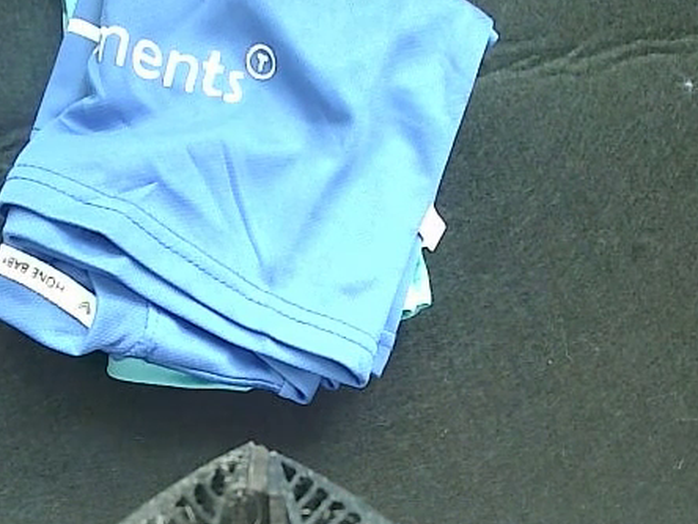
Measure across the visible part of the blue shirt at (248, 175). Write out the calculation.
Real size ≈ 15.8 cm
Endpoints: (35, 120), (422, 220)
Size in pixels = √((422 - 35)² + (220 - 120)²) = 400 px
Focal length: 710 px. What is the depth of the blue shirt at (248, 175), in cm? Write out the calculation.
Distance from the camera = focal length · real size / size in pixels = 710 · 15.8 / 400 = 28.0 cm
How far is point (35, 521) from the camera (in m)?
0.29
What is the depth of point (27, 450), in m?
0.29
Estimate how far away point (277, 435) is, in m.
0.32
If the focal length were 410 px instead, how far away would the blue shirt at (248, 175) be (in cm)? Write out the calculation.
Distance from the camera = focal length · real size / size in pixels = 410 · 15.8 / 400 = 16.2 cm
